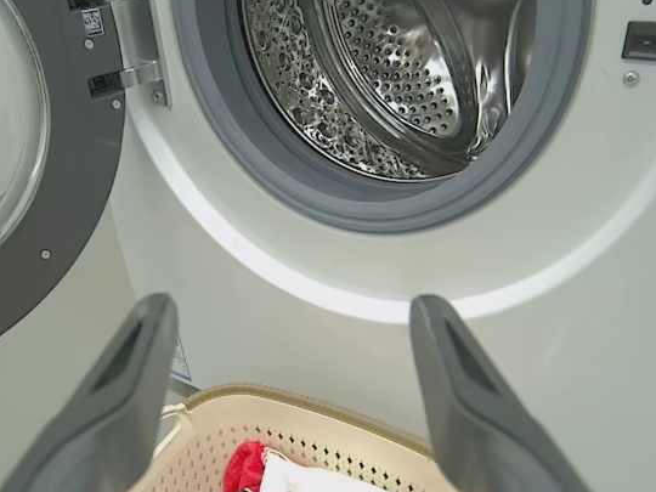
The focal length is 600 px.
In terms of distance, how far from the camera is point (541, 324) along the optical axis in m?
0.43

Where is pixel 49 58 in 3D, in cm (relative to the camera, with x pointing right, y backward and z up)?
(-21.1, -43.5, 14.2)

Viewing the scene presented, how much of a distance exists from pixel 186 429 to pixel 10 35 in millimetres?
358

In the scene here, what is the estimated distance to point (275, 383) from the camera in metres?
0.62

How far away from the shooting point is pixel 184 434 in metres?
0.54

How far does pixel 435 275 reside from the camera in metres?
0.48

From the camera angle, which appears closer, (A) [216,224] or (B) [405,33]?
(A) [216,224]

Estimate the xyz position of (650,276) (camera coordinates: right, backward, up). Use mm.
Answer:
(191, -379, -18)

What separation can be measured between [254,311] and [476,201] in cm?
25.2

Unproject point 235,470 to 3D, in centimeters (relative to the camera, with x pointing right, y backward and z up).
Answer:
(-9.1, -56.9, -21.6)

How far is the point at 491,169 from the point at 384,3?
0.41 m

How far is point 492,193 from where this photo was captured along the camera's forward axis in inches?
16.75

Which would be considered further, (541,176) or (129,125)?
(129,125)

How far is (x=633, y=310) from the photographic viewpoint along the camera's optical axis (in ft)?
1.29

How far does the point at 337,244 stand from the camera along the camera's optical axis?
0.52 metres

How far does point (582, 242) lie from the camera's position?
15.93 inches

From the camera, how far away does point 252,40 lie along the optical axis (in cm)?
53.6

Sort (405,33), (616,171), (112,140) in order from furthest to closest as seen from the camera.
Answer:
1. (405,33)
2. (112,140)
3. (616,171)

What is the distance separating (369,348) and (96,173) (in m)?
0.28

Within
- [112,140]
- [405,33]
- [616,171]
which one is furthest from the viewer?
[405,33]

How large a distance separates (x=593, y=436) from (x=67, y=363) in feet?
2.18

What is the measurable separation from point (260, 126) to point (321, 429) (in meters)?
0.28

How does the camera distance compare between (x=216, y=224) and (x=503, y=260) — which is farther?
(x=216, y=224)
